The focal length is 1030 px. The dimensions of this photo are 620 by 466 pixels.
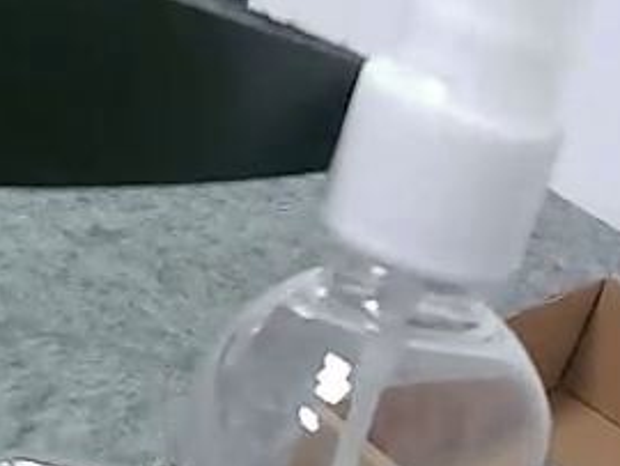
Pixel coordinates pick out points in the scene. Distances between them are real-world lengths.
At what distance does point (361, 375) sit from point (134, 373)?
0.834ft

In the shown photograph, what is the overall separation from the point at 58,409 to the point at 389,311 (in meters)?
0.244

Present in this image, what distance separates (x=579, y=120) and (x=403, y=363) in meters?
0.457

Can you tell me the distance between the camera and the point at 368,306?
0.107 metres

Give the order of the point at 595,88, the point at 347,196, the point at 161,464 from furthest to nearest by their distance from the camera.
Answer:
the point at 595,88, the point at 161,464, the point at 347,196

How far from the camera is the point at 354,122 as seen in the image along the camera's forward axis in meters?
0.099

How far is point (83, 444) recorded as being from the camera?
1.042 feet

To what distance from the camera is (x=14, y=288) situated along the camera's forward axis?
0.380m

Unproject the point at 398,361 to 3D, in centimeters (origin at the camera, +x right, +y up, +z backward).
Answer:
(0.9, -1.3, -10.7)

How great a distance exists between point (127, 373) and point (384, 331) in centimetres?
25.6

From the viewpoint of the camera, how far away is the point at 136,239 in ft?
1.393

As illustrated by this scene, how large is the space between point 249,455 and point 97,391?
23.4 cm

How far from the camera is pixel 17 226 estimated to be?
16.36 inches

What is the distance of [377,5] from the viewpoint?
2.034 feet

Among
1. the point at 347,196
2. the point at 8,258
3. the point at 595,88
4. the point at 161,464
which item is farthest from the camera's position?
the point at 595,88

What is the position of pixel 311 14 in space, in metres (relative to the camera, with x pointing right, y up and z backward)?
(0.001, 0.137, -0.661)

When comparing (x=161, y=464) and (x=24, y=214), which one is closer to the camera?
(x=161, y=464)

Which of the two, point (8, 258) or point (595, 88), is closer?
point (8, 258)

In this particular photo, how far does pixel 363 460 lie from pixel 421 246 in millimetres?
25

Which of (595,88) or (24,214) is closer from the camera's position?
(24,214)

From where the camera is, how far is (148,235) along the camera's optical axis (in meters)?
0.430

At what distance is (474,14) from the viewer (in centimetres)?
9.3

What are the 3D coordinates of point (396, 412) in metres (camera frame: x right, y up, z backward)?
(0.009, -0.019, -0.109)
